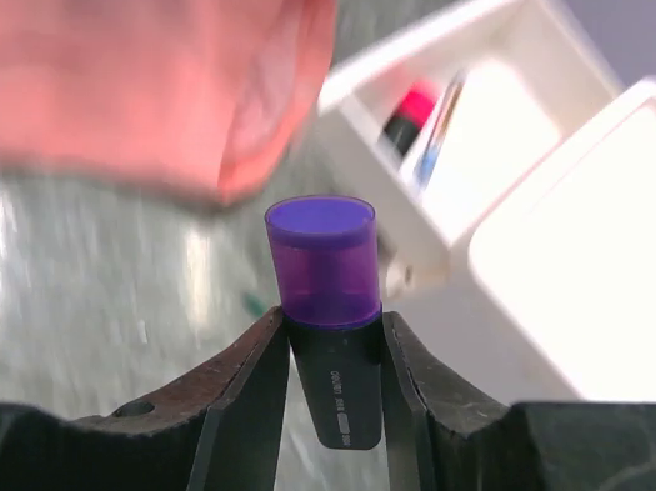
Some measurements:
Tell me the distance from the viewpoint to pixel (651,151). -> approx. 15.0 inches
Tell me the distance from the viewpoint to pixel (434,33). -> approx. 14.1 inches
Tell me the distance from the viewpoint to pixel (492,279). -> approx. 10.9 inches
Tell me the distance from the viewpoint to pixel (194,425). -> approx. 2.7 inches
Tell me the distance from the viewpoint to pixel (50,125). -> approx. 17.4 inches
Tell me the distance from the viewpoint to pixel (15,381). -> approx. 15.8 inches
